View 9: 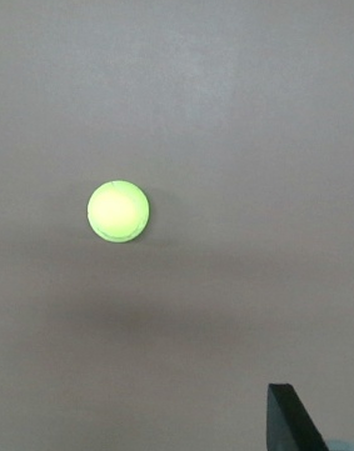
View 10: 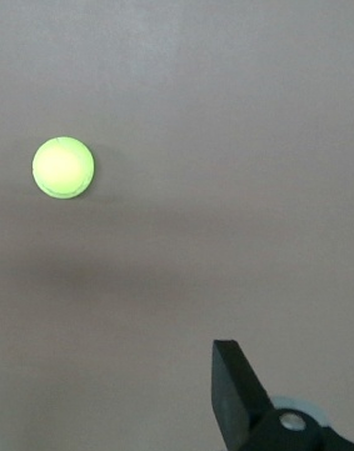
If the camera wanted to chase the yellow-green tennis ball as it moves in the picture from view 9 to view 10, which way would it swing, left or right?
left
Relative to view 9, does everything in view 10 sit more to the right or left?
left
